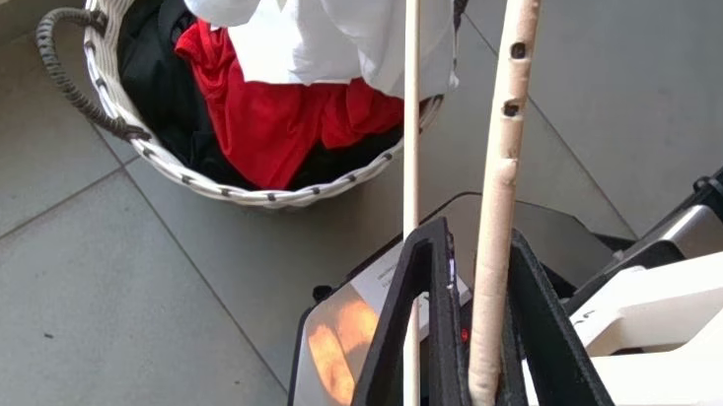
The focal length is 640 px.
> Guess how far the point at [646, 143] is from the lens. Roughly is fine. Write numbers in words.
forty-four inches
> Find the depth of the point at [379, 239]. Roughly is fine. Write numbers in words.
thirty-nine inches
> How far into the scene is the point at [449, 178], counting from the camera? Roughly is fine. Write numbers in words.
forty-one inches
